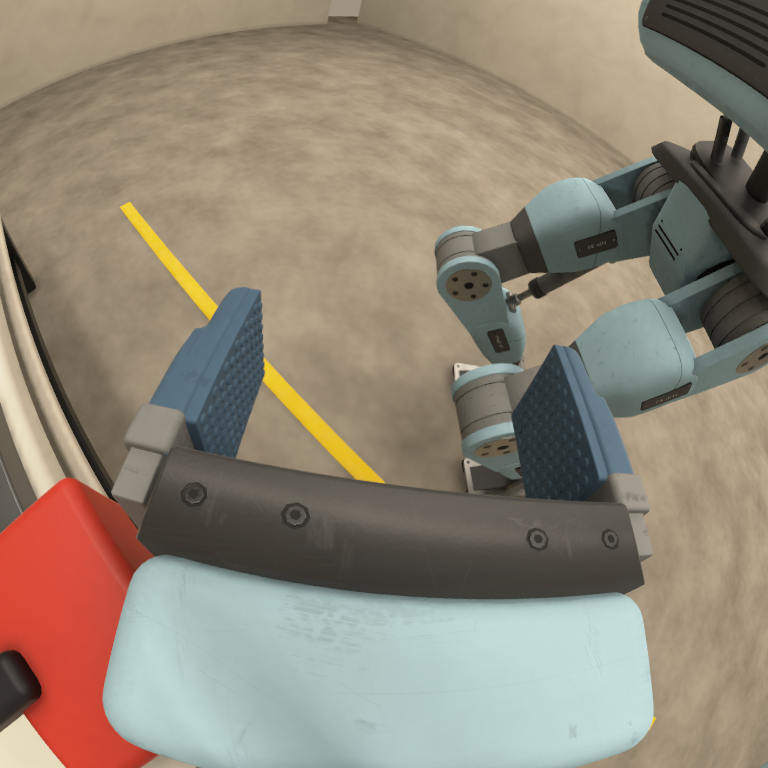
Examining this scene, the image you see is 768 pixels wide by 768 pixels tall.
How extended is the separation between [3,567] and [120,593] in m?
0.048

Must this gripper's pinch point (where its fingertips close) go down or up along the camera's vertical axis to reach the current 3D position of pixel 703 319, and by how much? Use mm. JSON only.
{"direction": "up", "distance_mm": 93}

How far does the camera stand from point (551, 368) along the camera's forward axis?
0.120 m

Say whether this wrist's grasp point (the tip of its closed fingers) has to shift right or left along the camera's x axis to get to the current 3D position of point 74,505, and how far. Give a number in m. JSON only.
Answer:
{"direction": "left", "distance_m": 0.104}

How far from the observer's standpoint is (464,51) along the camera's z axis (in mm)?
3453

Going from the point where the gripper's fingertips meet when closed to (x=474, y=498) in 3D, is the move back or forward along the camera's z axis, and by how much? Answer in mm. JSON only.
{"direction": "back", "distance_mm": 62}

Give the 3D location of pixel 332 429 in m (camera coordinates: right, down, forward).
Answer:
(-0.138, 0.122, 1.042)

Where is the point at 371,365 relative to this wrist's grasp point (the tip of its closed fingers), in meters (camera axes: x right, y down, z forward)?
(-0.043, -0.046, 1.036)

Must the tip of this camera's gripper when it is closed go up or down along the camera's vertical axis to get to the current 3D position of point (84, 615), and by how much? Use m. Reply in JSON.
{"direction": "down", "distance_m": 0.077}

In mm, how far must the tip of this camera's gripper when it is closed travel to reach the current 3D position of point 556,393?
52

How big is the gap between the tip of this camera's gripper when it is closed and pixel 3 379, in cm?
26.0

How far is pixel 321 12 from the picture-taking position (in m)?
3.430

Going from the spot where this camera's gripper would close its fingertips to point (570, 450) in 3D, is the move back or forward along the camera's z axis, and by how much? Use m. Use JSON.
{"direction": "back", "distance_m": 0.030}

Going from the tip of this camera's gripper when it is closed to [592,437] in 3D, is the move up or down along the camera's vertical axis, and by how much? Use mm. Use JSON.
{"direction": "down", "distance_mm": 23}

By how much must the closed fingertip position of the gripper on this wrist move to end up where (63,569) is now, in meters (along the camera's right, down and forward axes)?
(-0.105, 0.065, -0.048)

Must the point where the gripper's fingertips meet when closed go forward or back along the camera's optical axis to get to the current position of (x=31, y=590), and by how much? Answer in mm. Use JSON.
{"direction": "back", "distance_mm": 55}

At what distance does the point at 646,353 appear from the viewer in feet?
1.421

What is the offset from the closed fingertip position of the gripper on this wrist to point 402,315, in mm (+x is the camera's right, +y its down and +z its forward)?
(55, -218, 1157)

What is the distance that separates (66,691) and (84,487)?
0.070m

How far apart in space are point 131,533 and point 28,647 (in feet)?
0.203
